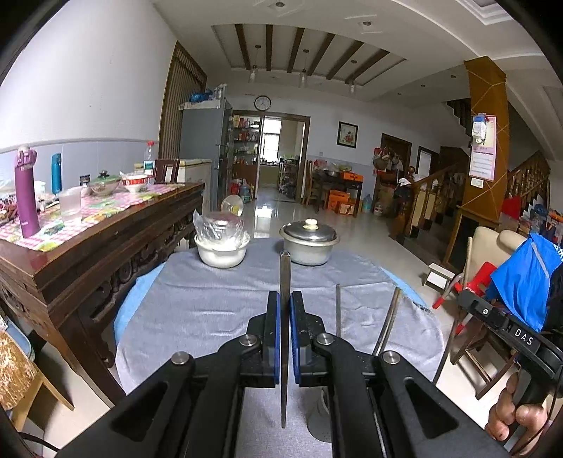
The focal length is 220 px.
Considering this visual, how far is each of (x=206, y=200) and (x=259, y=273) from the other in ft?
7.123

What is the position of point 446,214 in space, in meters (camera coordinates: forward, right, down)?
(2.855, 2.811, -0.461)

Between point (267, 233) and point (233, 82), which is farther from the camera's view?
point (233, 82)

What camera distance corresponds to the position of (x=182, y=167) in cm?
160.4

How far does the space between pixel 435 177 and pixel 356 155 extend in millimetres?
2209

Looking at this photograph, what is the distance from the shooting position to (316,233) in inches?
28.90

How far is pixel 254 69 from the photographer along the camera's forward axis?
254.1cm

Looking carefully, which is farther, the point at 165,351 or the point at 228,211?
the point at 228,211

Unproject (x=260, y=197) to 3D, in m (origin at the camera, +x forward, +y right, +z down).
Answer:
(4.807, -0.460, -0.994)

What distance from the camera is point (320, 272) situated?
0.703 m

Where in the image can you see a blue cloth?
(524, 282)

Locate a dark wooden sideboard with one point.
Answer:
(88, 253)

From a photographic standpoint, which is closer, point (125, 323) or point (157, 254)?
point (125, 323)

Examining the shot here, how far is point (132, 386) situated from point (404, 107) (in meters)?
6.215

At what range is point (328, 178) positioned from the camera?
13.656ft

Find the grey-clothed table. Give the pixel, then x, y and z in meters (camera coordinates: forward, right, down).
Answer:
[211,299], at (0.510, -0.175, 0.145)

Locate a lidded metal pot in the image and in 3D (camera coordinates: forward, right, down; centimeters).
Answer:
(309, 243), at (69.9, 9.3, 0.4)

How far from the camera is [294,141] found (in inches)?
181.31

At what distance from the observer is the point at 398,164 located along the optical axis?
465.9 centimetres

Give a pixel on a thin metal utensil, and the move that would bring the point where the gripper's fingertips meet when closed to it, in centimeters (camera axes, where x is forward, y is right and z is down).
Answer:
[285,278], offset (-0.4, 0.3, -1.3)

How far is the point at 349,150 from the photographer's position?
4.512 meters

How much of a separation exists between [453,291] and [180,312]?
2418mm
